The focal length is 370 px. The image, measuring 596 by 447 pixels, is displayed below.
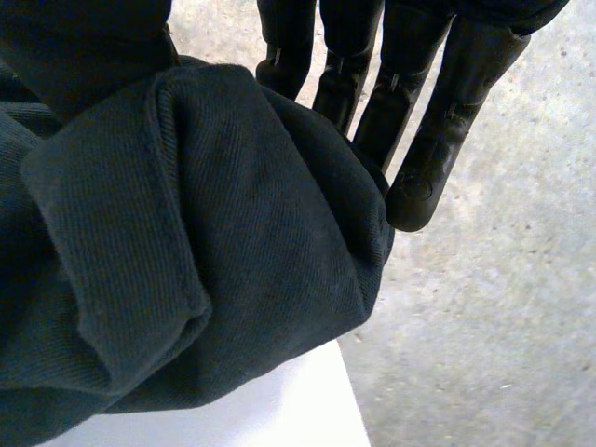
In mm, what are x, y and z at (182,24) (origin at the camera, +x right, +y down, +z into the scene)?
(-131, -228, 424)

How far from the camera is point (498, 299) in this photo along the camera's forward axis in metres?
0.545

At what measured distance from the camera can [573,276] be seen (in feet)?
1.780

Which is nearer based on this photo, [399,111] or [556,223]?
[399,111]

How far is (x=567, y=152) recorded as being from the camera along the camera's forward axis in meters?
0.494

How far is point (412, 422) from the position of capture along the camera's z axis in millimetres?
591

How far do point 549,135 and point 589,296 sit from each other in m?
0.262

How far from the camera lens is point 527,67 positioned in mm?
463

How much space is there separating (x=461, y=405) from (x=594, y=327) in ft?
0.786

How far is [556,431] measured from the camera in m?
0.613

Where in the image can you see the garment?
[187,262]

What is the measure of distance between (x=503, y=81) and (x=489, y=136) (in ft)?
0.228

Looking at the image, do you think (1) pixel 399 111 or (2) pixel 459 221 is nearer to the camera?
(1) pixel 399 111

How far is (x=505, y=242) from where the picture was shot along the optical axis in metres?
0.522

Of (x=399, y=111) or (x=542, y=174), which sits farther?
(x=542, y=174)

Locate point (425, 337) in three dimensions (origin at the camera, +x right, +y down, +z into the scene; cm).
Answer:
(19.7, 17.7, 55.2)

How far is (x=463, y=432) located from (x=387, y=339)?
0.229m

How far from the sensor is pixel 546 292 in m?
0.547
